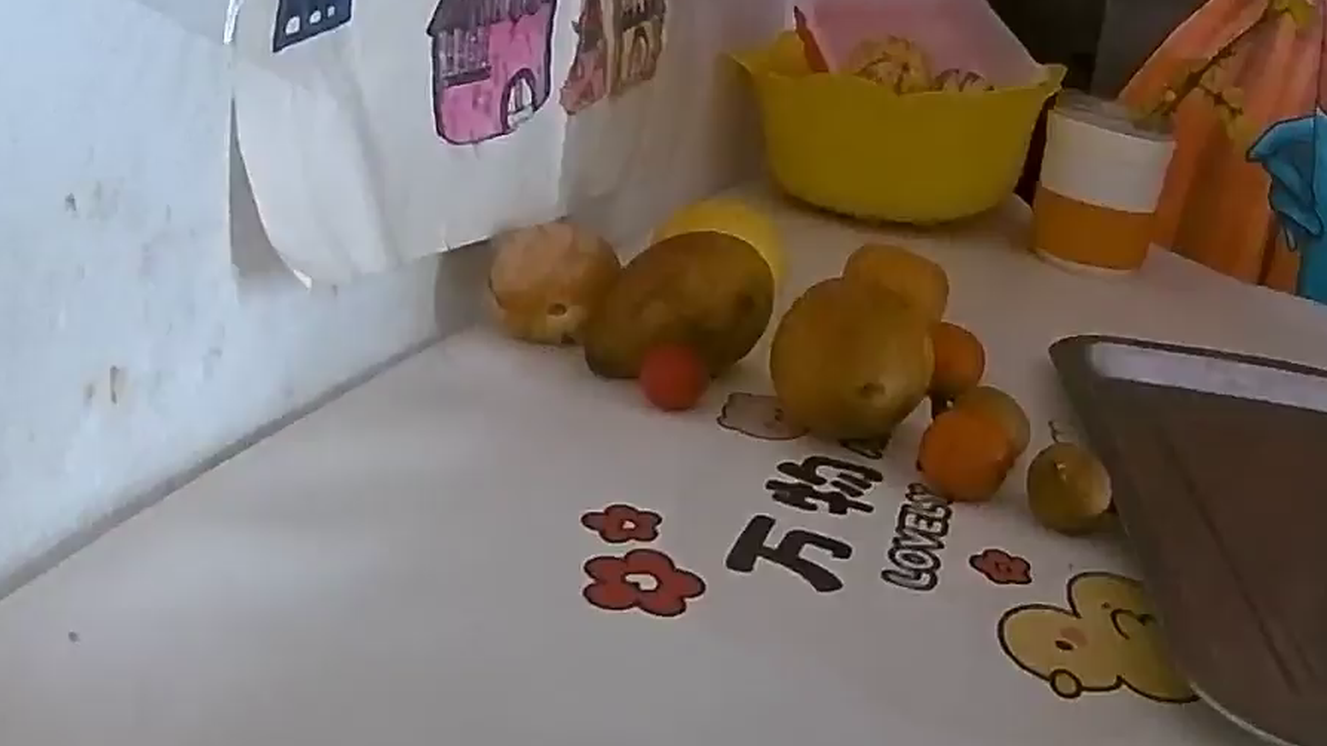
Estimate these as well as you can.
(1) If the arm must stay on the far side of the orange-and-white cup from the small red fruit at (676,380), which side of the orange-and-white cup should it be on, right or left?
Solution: right
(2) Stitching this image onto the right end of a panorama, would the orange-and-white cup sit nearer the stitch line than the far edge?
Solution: no
